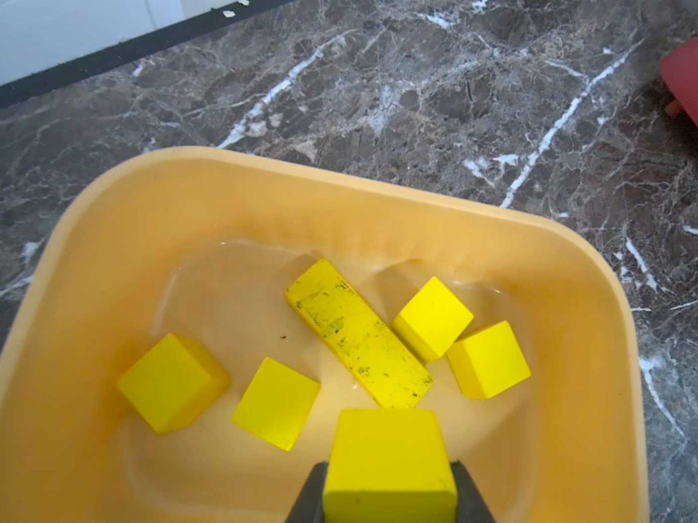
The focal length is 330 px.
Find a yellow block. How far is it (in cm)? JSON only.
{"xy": [386, 505], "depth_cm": 7.4}
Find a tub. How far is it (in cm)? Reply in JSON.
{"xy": [46, 331], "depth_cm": 12.1}
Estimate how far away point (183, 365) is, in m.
0.15
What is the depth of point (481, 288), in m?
0.21
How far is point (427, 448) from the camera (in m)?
0.09
